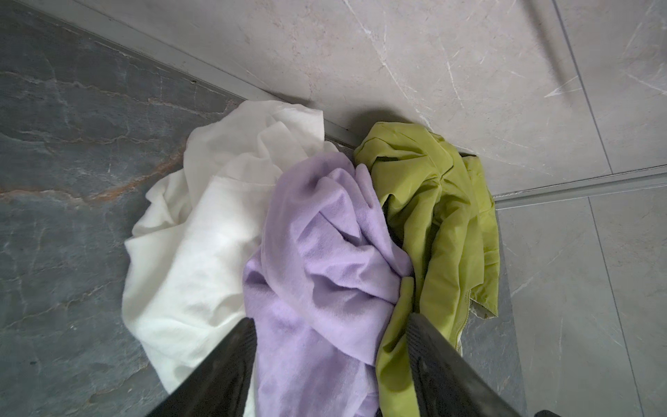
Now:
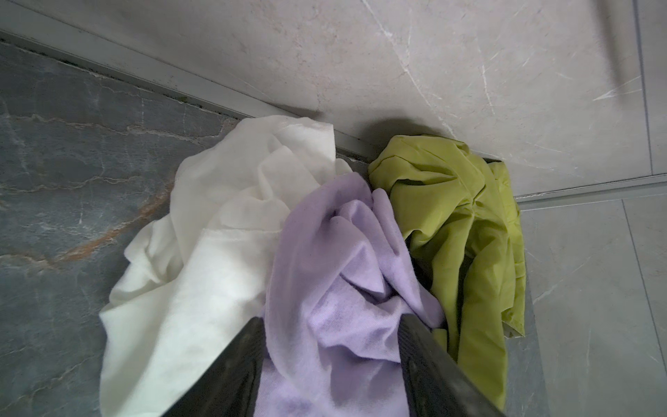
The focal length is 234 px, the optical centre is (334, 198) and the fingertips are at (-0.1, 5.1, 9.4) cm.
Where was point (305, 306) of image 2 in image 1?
[293, 229]
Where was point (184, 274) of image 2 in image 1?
[195, 211]
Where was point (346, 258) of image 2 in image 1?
[327, 198]
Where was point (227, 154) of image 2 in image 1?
[231, 126]
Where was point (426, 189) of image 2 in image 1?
[399, 163]
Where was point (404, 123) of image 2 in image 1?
[385, 114]
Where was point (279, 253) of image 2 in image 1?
[273, 199]
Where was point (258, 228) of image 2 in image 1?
[257, 181]
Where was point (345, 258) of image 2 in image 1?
[326, 197]
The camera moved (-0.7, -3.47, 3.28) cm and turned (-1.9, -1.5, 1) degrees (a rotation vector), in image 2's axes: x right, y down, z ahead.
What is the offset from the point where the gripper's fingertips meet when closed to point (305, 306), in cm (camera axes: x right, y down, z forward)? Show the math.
Same point in image 1: (293, 229)
Lens distortion: small
Corrected for the turn = (293, 229) rotated by (1.9, 1.5, -1) degrees = (300, 222)
Shift in y = 222 - 306 = -84 px
Pixels from centre = 222 - 198 = 24 px
Depth = (focal length * move down - pixels from centre * move ahead) / shift = (234 * (-3.47) - 24 * 3.28) / (-84) = (-811.98 - 78.72) / (-84) = -890.7 / (-84) = 10.6 cm
Right of the camera: about -1.3 cm
Down from the camera: about 4.6 cm
Offset = (right, down, depth) - fingertips = (-1.3, 4.6, 10.6) - (-0.1, 5.1, 9.4) = (-1.2, -0.5, 1.2) cm
Between the fingers? maybe
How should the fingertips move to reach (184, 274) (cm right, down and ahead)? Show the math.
Same point in image 1: (195, 211)
Lens distortion: small
Corrected for the turn = (195, 211) rotated by (1.9, 1.5, -1) degrees = (204, 205)
Shift in y = 205 - 274 = -69 px
Pixels from centre = 205 - 198 = 7 px
Depth = (focal length * move down - pixels from centre * move ahead) / shift = (234 * (-3.47) - 7 * 3.28) / (-69) = (-811.98 - 22.96) / (-69) = -834.94 / (-69) = 12.1 cm
Right of the camera: about -7.8 cm
Down from the camera: about 3.7 cm
Offset = (right, down, depth) - fingertips = (-7.8, 3.7, 12.1) - (-0.1, 5.1, 9.4) = (-7.7, -1.4, 2.7) cm
Between the fingers? no
